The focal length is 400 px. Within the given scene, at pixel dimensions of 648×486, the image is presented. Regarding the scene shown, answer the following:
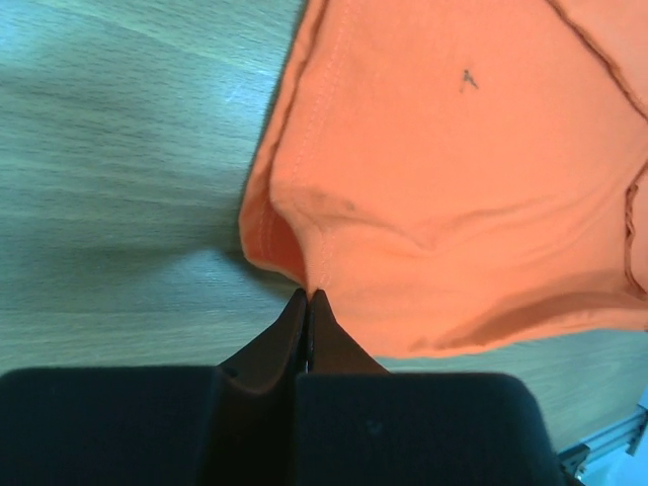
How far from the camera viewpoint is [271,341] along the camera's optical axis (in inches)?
3.66

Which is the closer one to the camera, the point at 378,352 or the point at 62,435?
the point at 62,435

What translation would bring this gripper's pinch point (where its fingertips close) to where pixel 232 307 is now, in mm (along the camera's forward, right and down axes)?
(37, -39, 11)

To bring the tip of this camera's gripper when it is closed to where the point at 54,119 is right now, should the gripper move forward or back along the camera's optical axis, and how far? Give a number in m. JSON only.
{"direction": "back", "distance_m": 0.022}

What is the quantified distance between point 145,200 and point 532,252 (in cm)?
27.7

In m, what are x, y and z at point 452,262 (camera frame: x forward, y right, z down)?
(0.257, 0.081, 0.009)

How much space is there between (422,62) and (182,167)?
126 millimetres

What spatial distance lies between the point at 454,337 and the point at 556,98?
0.582ft

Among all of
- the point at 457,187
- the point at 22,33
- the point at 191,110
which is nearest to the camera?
the point at 22,33

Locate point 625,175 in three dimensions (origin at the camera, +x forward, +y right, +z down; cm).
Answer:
(34.1, 26.0, -6.4)

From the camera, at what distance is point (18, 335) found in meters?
0.144

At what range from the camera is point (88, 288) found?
0.493 feet

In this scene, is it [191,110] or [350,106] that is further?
[350,106]

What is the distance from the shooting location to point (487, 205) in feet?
0.840

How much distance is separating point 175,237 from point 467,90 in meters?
0.170

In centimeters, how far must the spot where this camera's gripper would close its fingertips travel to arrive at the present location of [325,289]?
5.7

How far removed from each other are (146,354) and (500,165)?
0.754 ft

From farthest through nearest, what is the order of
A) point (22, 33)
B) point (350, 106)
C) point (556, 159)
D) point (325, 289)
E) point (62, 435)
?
point (556, 159), point (325, 289), point (350, 106), point (22, 33), point (62, 435)

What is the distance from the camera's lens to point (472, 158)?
23.6 cm

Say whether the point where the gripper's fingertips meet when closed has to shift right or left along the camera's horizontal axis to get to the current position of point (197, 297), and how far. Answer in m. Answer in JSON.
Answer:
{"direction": "left", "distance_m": 0.052}

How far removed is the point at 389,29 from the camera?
0.178 m

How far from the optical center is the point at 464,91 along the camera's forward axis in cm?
21.5

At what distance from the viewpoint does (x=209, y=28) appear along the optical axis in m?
0.142

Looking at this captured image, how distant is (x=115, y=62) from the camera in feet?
0.430

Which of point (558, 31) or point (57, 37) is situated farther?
point (558, 31)

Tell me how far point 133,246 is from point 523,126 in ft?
0.781

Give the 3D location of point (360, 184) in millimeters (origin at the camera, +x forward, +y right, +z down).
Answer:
(198, 17, -32)
